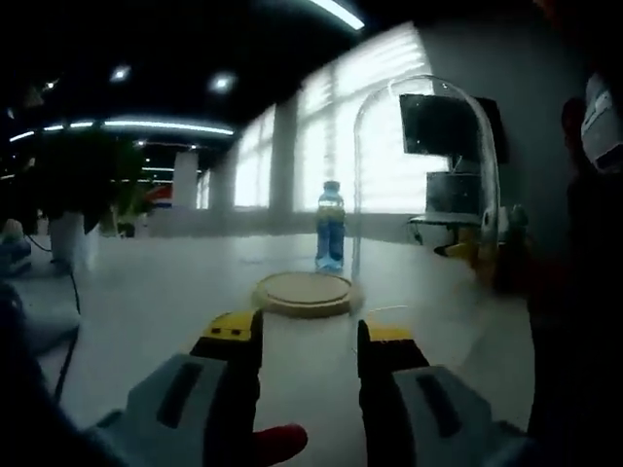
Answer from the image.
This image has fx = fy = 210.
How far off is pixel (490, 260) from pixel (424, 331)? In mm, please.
196 millimeters
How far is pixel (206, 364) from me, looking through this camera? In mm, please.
59 millimeters
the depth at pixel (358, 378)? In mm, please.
141 millimeters
